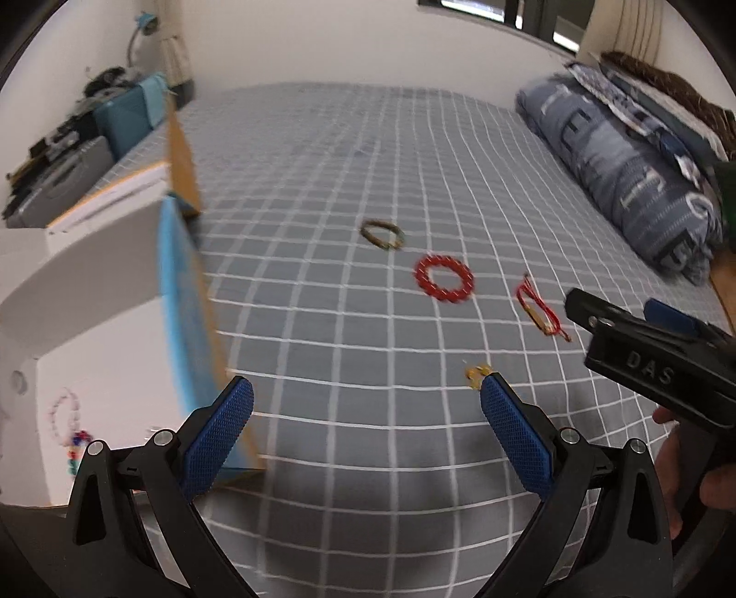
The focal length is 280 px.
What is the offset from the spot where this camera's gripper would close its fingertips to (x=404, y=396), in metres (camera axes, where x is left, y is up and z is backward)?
(-0.034, -0.047, -0.104)

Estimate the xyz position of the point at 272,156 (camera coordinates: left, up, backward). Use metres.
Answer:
(0.207, 0.323, -0.543)

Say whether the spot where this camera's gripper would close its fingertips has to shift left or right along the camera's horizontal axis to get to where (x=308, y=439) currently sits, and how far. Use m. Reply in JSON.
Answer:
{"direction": "left", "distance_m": 0.046}

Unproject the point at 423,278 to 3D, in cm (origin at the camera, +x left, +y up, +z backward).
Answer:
(-6.5, 2.6, -31.6)

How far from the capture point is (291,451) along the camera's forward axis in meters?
0.20

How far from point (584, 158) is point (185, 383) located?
936 mm

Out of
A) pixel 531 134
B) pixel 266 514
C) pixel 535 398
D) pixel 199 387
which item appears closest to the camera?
pixel 199 387

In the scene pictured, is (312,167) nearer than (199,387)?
No

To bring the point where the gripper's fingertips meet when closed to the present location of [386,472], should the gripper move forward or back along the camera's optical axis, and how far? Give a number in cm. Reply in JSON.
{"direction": "forward", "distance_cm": 6.1}

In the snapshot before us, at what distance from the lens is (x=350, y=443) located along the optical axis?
206mm

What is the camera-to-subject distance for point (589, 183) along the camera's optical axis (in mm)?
558

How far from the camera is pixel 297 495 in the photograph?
0.17 meters

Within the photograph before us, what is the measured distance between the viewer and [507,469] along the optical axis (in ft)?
0.63

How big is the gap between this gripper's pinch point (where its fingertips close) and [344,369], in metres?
0.12

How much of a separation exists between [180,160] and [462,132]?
2.533 feet

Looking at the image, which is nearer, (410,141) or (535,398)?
(535,398)

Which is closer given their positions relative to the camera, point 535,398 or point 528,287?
point 535,398

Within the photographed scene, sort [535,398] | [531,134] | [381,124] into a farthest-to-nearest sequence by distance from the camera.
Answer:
[531,134]
[381,124]
[535,398]

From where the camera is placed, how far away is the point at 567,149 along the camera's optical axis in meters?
0.61

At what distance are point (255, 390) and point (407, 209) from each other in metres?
0.33

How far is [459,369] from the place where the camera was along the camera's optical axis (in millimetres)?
252

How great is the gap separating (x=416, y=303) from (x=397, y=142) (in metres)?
0.52

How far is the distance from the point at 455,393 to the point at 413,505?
10.6 centimetres

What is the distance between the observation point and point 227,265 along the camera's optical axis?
0.31 meters

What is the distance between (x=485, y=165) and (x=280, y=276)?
0.57 metres

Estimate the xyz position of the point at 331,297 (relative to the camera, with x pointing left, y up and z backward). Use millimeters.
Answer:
(35, 5, -294)

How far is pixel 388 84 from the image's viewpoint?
2.860ft
